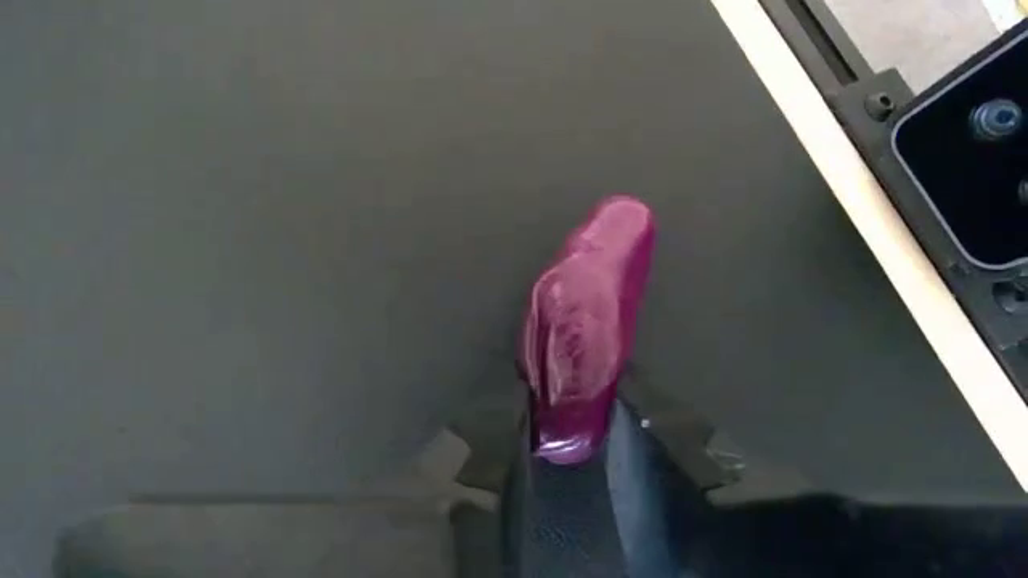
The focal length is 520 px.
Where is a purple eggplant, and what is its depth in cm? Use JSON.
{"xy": [582, 313], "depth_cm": 9.5}
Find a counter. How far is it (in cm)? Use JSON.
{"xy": [241, 241], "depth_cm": 11.4}
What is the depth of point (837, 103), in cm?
13.7
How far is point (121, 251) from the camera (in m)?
0.11
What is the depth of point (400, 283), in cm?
11.5
